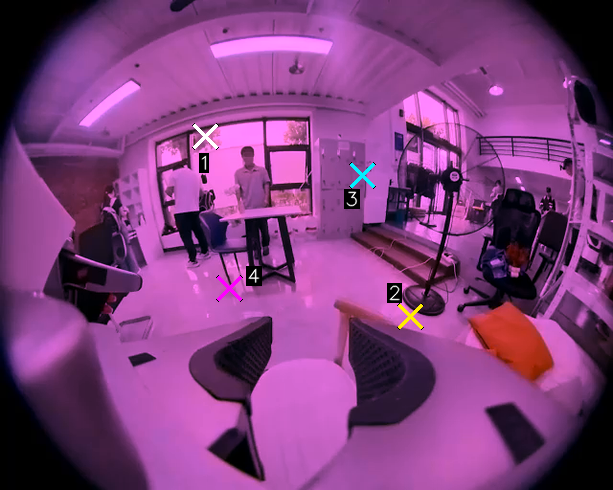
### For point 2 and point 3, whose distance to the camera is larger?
point 3

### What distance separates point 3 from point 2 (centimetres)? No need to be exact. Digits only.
266

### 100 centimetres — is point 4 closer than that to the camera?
no

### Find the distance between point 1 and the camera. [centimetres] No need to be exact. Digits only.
236

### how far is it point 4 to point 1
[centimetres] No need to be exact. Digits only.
340

